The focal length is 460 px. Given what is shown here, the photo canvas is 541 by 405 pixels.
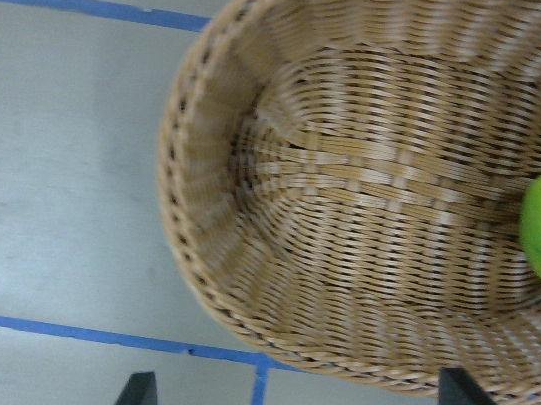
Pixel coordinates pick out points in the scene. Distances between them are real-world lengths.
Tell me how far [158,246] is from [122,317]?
65 mm

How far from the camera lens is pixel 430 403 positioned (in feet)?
1.215

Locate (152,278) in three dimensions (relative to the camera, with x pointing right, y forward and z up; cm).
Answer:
(-8.9, 34.5, -5.7)

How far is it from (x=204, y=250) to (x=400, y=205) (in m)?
0.142

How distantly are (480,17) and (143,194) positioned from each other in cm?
24.2

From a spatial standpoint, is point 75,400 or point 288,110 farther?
point 75,400

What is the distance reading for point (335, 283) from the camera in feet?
1.104

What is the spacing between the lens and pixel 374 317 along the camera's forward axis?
0.324 m

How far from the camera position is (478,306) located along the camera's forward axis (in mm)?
342

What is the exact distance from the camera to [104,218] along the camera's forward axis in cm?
33.4

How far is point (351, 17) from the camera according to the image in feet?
0.913

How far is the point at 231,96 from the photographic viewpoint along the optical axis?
0.945 ft

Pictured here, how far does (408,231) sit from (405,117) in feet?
0.262

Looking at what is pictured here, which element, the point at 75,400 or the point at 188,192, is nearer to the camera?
the point at 188,192

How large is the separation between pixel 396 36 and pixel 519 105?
9.7 centimetres

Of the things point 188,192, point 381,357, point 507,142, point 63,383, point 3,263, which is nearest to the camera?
point 188,192

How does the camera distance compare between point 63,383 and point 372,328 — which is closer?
point 372,328

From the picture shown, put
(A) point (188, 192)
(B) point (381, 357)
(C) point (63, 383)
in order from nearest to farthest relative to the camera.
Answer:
(A) point (188, 192) < (B) point (381, 357) < (C) point (63, 383)

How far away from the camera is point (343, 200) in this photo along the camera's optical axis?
0.323 m

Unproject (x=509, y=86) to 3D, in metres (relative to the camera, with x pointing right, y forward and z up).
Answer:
(0.160, 0.315, 0.078)

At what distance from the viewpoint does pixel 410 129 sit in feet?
1.027

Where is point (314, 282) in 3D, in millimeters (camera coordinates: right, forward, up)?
(32, 334, -58)

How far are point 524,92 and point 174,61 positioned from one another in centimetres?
23.5
